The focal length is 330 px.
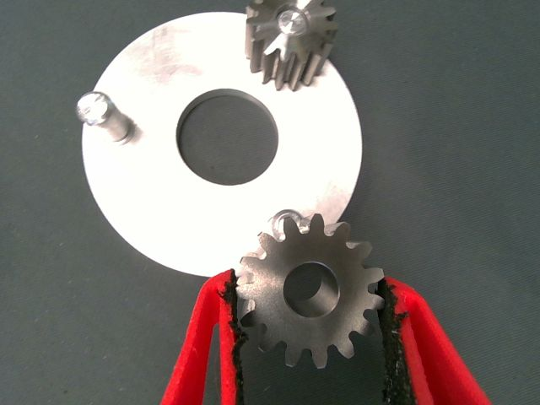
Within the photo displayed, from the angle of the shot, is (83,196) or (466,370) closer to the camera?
(466,370)

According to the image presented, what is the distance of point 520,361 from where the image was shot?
168 millimetres

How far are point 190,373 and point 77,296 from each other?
111 millimetres

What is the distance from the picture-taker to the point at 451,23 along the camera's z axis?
7.58 inches

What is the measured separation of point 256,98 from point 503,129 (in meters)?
0.142

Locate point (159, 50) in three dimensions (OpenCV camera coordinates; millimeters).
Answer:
(-58, -78, 162)

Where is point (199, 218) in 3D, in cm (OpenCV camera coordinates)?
(-3.5, 0.6, 15.3)

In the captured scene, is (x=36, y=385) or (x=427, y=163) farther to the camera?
(x=427, y=163)

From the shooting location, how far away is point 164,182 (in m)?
0.154

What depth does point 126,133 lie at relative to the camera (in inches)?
5.96

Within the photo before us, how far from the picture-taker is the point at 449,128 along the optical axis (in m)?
0.182

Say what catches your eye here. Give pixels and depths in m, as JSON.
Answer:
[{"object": "gear", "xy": [310, 297], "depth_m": 0.099}]

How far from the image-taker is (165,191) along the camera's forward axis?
153 millimetres

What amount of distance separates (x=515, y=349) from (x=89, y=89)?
25.5cm

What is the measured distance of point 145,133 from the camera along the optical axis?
0.156 metres

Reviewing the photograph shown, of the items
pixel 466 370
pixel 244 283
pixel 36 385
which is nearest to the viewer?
pixel 466 370

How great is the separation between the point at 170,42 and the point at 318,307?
147mm

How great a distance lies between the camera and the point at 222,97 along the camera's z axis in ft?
0.555
